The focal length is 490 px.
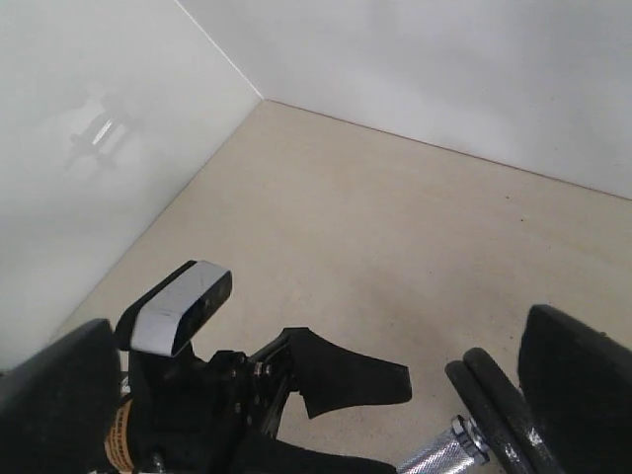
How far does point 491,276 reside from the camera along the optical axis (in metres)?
0.451

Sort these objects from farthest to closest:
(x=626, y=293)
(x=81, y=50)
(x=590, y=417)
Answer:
(x=81, y=50)
(x=626, y=293)
(x=590, y=417)

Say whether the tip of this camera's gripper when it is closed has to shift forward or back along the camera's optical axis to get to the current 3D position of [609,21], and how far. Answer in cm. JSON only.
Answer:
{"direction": "forward", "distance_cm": 16.7}

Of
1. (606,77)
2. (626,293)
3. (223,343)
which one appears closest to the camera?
(606,77)

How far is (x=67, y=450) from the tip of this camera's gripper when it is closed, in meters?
0.057

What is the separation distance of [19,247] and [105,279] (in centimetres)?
16.6

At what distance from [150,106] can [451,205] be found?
633 mm

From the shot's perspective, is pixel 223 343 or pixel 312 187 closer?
pixel 223 343

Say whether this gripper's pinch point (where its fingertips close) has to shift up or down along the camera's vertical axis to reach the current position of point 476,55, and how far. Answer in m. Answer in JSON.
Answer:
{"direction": "up", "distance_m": 0.166}

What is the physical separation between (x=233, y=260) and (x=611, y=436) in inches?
26.54

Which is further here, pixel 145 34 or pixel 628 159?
pixel 145 34

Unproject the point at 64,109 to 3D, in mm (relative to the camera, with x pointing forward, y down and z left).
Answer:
(839, -183, 427)

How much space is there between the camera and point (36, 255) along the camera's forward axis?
88.2 cm

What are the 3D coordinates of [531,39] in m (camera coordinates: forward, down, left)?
(0.345, -0.124, -0.153)

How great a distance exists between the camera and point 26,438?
0.085m

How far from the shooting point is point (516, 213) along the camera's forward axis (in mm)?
475

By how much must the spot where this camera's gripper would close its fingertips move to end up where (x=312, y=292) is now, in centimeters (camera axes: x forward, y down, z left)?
(46.5, 5.8, 0.4)

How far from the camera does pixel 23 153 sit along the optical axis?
821 millimetres

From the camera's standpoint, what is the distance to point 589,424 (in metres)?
0.091

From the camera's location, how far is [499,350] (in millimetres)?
406

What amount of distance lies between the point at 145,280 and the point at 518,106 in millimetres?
684

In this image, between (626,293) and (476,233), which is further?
(476,233)

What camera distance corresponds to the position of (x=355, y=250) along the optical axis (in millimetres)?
583

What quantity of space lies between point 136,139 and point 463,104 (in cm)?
65.5

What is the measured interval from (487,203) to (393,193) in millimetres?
128

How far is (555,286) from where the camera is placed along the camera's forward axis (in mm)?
409

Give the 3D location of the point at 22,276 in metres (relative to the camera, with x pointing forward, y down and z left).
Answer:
(0.880, 0.107, 0.524)
